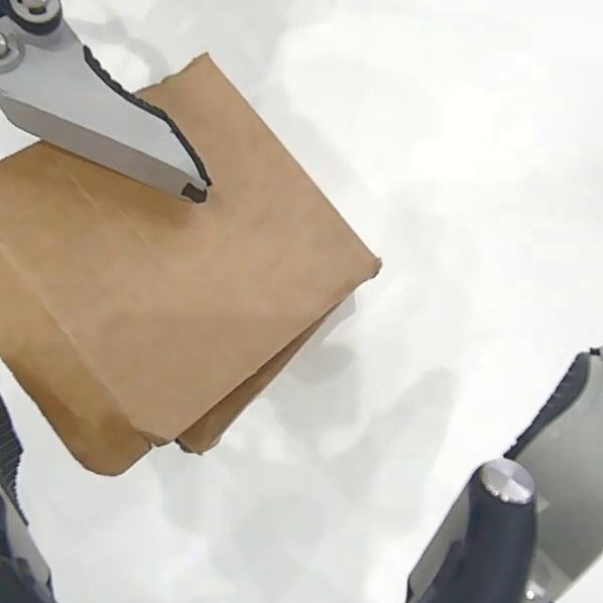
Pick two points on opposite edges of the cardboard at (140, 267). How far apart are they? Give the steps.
Physical size ≈ 9.5 cm
Opposite edges: (14, 373), (284, 148)
Size in pixels = √((284 - 14)² + (373 - 148)²) = 351 px
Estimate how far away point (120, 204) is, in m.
0.124
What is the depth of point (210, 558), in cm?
23.2
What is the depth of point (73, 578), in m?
0.244
